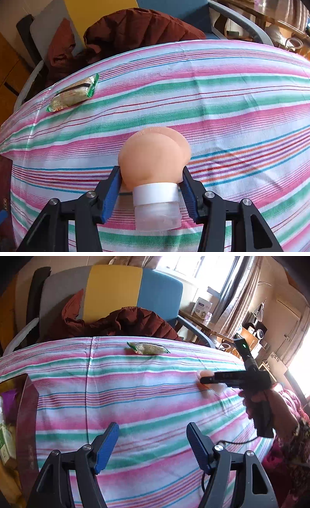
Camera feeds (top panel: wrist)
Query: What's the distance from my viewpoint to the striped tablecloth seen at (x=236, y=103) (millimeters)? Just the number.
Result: 143
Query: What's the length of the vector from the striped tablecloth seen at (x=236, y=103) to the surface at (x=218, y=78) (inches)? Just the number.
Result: 1.8
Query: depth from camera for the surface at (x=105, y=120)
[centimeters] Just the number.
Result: 16.9
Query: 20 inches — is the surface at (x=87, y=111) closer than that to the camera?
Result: Yes.
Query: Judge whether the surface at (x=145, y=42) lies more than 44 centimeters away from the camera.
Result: No.
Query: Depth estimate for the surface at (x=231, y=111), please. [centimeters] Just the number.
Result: 14.1
